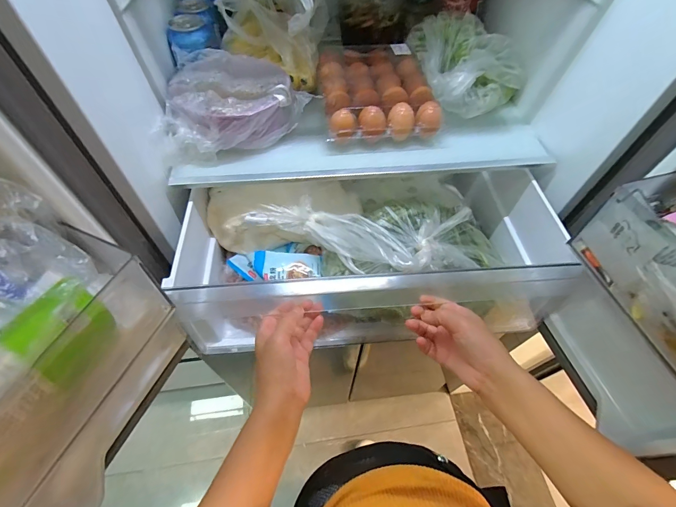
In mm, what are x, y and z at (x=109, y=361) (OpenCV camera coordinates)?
(-195, 92, 282)

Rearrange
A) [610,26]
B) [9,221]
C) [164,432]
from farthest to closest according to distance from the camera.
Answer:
[164,432] > [610,26] > [9,221]

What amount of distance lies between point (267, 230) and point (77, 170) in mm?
273

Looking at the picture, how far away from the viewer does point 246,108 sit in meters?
0.454

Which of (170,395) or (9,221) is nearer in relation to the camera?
(9,221)

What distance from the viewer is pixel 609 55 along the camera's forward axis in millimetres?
425

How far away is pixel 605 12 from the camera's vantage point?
1.382ft

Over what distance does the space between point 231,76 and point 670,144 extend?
557mm

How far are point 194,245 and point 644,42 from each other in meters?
0.628

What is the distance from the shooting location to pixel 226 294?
1.654 ft

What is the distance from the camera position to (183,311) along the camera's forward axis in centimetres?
48.0

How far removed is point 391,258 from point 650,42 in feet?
1.255

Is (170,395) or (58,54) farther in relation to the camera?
(170,395)

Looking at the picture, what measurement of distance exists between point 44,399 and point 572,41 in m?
0.722

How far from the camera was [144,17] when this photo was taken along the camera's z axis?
0.439 metres

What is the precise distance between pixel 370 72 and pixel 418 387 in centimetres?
115.9

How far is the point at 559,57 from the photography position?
50.0cm

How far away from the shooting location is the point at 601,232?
361 millimetres

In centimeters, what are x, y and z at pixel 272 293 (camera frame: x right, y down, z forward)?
(-10.4, 6.3, 52.7)

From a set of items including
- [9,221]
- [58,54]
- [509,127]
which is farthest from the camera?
[509,127]

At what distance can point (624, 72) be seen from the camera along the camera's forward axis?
1.350ft

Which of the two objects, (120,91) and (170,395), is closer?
(120,91)

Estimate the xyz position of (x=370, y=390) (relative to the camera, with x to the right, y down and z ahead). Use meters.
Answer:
(0.133, 0.559, 1.348)
